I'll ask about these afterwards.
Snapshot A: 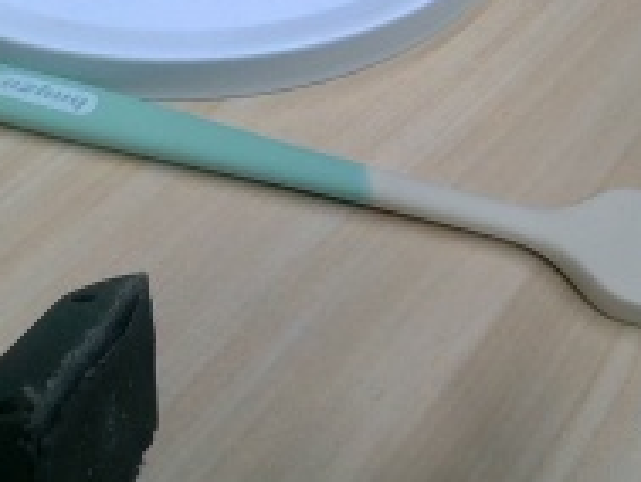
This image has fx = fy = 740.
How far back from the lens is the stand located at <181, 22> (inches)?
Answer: Approximately 7.1 inches.
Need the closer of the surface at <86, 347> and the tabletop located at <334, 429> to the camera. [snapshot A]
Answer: The surface at <86, 347>.
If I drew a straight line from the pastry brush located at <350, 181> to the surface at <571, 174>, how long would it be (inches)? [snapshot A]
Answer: Approximately 2.2 inches.
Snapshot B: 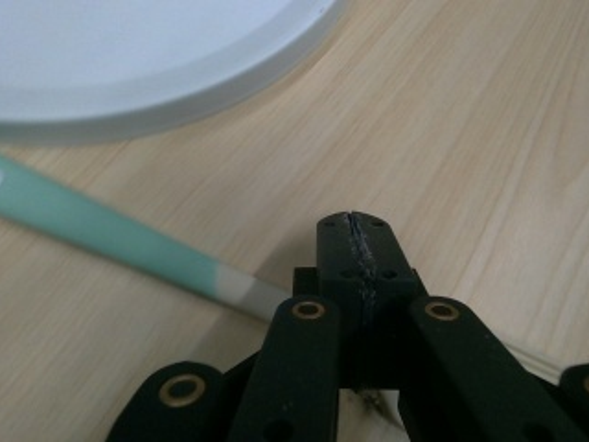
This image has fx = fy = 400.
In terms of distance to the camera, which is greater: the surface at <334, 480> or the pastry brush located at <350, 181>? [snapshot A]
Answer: The pastry brush located at <350, 181>.
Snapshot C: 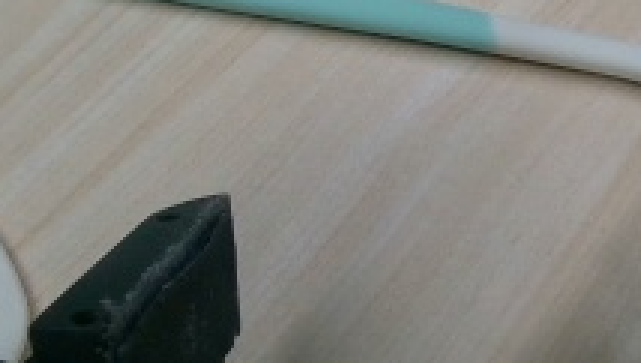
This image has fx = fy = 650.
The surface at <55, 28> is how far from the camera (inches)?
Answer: Approximately 6.3 inches.
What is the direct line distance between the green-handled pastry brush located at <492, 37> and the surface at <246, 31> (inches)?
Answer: Approximately 2.2 inches.
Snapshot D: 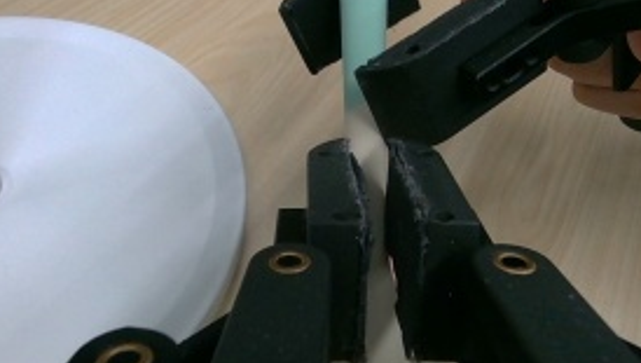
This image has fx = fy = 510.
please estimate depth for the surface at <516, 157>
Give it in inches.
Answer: Approximately 10.6 inches.
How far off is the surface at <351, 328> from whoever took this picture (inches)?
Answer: Approximately 3.2 inches.
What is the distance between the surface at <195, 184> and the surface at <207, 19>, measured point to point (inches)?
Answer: Approximately 4.9 inches.
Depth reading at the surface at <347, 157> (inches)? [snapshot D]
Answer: Approximately 3.8 inches.
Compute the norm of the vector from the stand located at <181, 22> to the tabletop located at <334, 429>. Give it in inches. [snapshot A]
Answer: Approximately 4.1 inches.
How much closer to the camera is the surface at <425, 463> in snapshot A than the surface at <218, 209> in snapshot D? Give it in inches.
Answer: 3.0 inches.
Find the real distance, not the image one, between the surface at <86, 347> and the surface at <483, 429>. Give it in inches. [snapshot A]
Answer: Approximately 3.4 inches.
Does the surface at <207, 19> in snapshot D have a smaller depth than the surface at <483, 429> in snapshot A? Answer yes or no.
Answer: No.
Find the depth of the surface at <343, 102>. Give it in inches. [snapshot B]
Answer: Approximately 5.3 inches.
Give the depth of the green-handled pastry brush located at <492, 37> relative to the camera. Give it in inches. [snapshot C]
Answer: Approximately 5.5 inches.
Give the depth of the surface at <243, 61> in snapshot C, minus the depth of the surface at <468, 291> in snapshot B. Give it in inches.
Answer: 1.5 inches.
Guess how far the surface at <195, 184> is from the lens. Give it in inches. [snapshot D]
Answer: Approximately 8.5 inches.
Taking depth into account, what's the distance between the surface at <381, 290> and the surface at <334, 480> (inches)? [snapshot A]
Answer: Approximately 1.6 inches.
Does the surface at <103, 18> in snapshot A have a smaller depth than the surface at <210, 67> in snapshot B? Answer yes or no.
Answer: No.
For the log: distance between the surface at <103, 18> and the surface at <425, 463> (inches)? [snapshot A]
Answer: Approximately 5.0 inches.
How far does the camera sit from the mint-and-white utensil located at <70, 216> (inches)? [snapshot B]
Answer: Approximately 4.4 inches.
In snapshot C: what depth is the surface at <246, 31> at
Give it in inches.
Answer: Approximately 6.1 inches.
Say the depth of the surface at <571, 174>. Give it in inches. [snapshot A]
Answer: Approximately 6.9 inches.
